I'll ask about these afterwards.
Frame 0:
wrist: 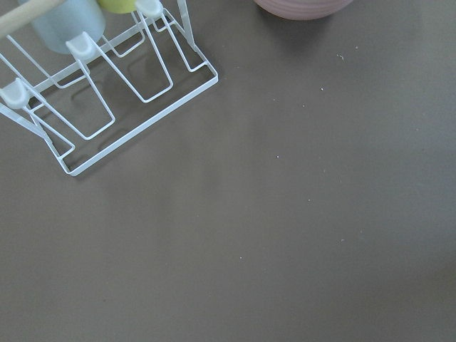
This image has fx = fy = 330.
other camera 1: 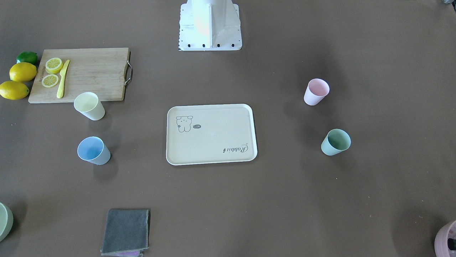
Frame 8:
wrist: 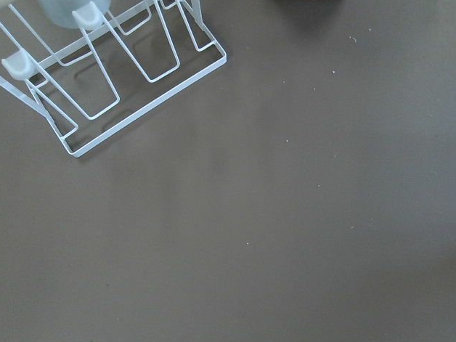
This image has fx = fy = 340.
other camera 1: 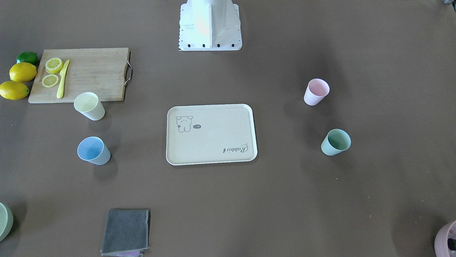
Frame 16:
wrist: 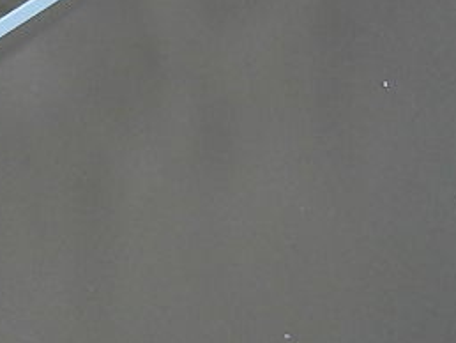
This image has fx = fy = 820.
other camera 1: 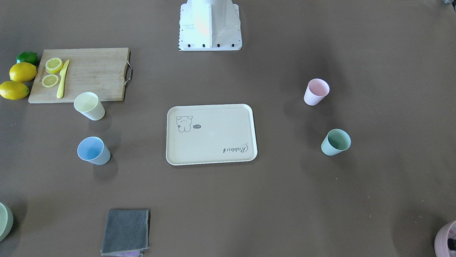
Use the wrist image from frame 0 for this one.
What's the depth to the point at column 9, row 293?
about 388 millimetres

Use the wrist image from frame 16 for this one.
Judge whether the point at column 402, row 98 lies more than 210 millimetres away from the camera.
yes

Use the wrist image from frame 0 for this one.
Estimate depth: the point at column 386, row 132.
about 422 millimetres

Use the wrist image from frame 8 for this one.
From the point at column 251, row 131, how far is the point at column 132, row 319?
about 256 millimetres

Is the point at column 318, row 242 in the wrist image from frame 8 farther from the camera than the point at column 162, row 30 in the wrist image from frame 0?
no

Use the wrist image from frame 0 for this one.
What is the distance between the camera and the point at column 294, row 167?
about 415 millimetres

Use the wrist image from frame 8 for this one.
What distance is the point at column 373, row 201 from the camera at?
about 396 millimetres

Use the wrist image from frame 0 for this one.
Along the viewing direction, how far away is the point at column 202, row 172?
about 416 millimetres

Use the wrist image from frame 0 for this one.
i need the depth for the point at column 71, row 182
about 417 millimetres

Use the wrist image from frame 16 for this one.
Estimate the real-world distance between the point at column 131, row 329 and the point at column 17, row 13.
about 167 millimetres

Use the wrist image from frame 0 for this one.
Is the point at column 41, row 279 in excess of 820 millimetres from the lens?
no

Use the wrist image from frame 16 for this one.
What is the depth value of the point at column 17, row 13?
about 412 millimetres

